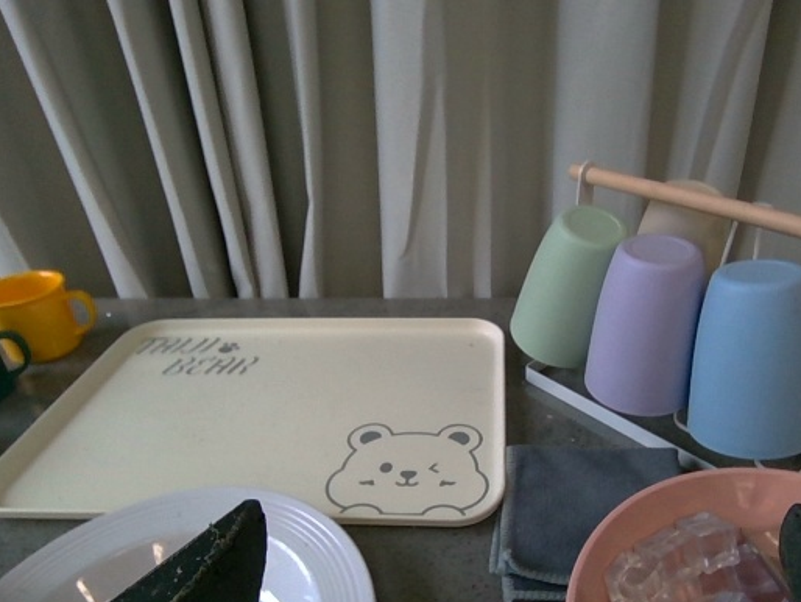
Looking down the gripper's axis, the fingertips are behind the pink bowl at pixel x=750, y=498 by 6.3 in.
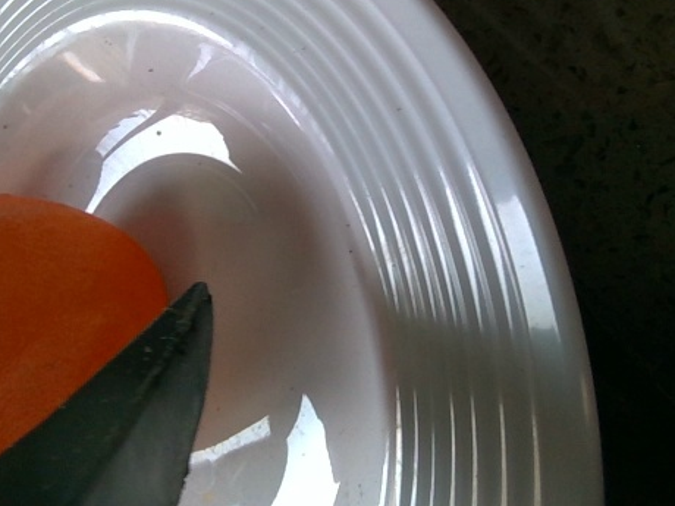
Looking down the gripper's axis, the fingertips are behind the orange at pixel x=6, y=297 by 0.3 in.
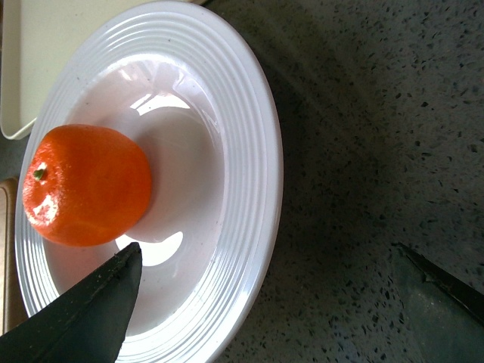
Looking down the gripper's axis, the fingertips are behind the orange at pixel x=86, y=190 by 2.2 in.
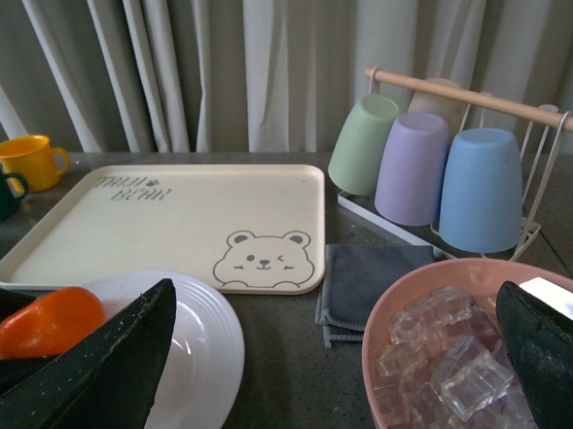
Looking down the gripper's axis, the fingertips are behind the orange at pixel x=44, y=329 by 4.7 in.
